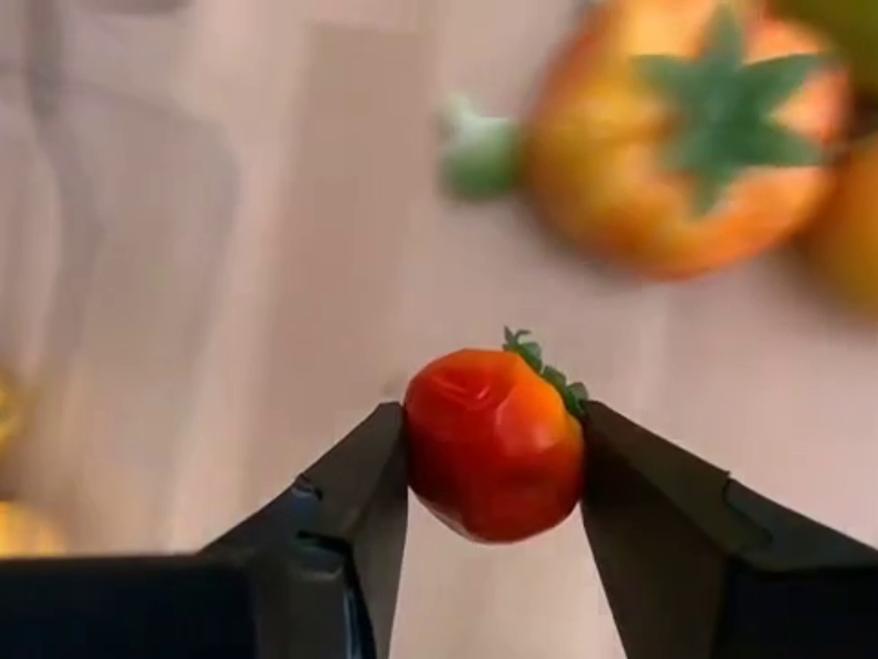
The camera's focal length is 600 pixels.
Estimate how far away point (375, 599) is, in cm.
7.5
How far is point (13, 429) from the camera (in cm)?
23.2
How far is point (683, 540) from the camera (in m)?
0.068
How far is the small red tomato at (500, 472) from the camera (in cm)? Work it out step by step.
True size ≈ 3.1 cm
Endpoints: (491, 349), (506, 541)
Apparent size = √((506 − 491)² + (541 − 349)²) = 193 px
Depth = focal length × true size / apparent size = 600 × 3.1 / 193 = 9.6 cm
